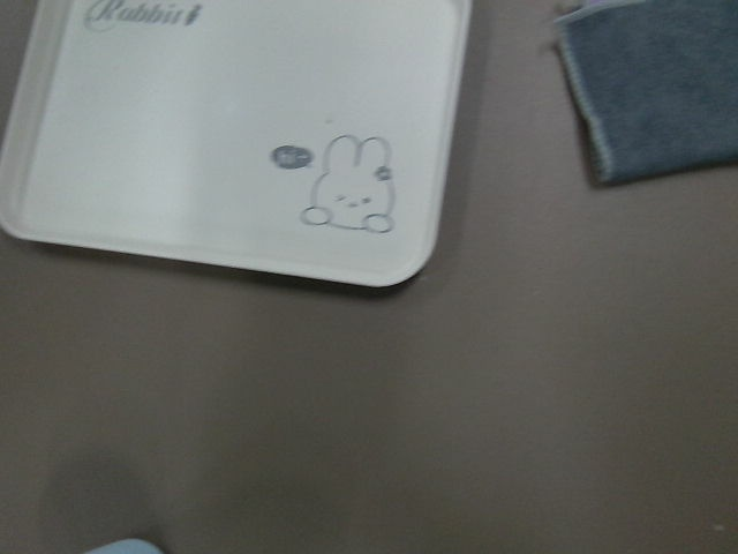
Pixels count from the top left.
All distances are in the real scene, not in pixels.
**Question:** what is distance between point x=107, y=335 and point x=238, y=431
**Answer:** Approximately 11 centimeters.

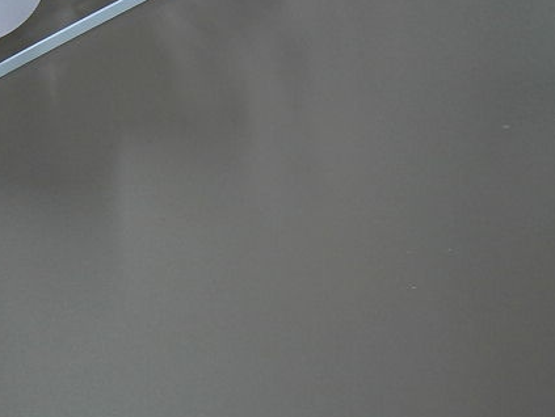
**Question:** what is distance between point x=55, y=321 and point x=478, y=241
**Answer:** Approximately 26 centimeters.

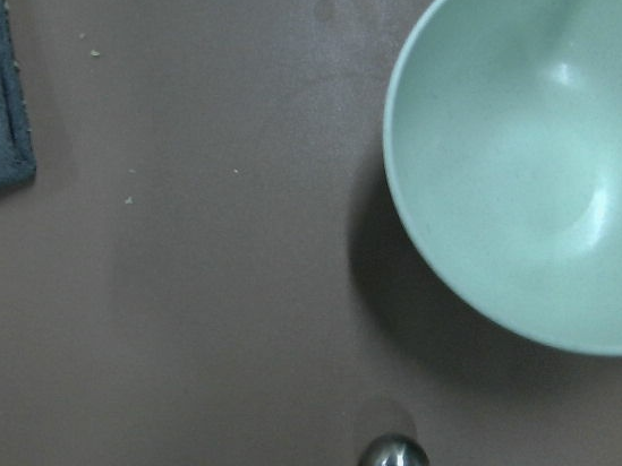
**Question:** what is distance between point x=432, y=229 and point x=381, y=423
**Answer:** Approximately 8 centimeters.

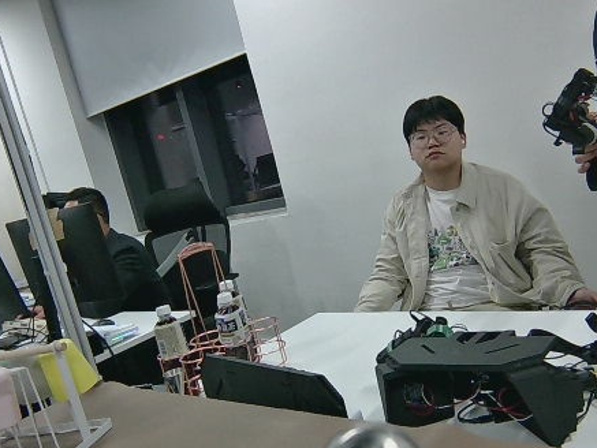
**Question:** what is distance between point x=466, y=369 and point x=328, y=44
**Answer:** Approximately 234 centimeters.

